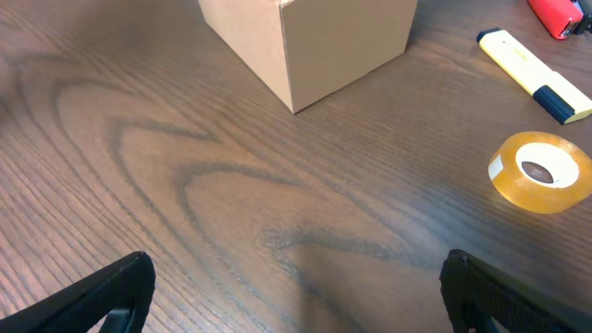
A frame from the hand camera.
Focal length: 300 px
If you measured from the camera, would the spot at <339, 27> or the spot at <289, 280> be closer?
the spot at <289, 280>

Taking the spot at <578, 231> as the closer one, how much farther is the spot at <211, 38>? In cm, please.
~15.5 cm

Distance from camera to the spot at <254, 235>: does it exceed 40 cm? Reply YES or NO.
NO

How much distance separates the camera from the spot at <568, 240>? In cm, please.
~18.6 cm

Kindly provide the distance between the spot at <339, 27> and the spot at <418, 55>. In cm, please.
~11.4 cm

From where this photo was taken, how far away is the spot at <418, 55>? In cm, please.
~29.4 cm

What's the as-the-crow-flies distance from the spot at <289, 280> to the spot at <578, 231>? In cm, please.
~18.5 cm

